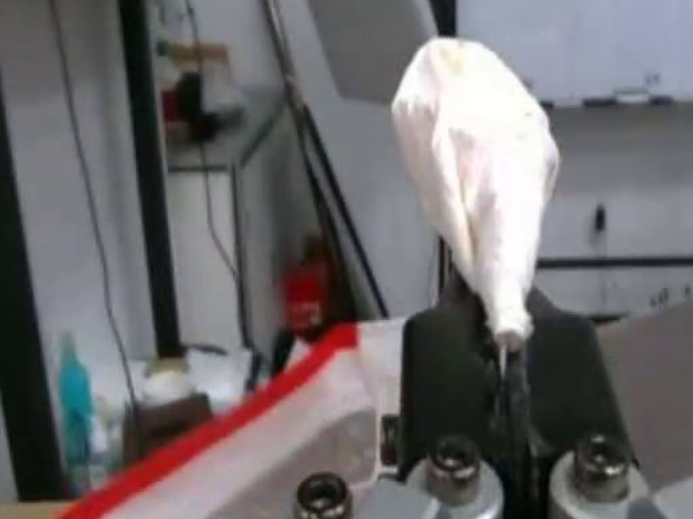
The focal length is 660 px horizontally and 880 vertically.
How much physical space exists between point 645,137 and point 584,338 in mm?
3014

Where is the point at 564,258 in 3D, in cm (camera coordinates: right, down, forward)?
(102.4, -0.4, 297.1)

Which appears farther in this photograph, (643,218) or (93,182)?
(643,218)

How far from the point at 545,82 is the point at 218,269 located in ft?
4.923

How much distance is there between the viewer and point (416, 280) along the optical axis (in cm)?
305.7

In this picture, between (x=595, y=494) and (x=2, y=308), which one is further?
(x=2, y=308)

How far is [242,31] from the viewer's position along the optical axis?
2.828 m

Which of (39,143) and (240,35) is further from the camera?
(240,35)

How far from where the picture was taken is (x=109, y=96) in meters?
1.305

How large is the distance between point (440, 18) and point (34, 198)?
95.0 cm

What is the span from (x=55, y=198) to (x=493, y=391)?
1082mm

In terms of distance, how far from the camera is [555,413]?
104mm

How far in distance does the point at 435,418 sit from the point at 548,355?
24mm

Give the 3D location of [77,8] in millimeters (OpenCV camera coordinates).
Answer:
(-447, -316, 1180)

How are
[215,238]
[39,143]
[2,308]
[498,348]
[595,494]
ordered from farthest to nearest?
1. [215,238]
2. [39,143]
3. [2,308]
4. [498,348]
5. [595,494]

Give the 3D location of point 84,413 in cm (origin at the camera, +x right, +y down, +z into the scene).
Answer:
(-38.2, 17.2, 101.2)

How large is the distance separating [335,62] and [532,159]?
1849 millimetres

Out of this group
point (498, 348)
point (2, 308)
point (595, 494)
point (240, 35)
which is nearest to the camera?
point (595, 494)

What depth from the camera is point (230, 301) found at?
6.080 ft

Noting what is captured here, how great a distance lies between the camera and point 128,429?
1073 mm

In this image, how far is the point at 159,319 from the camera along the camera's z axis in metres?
1.428

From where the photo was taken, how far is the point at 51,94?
1.080 m

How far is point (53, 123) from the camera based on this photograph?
1084 mm
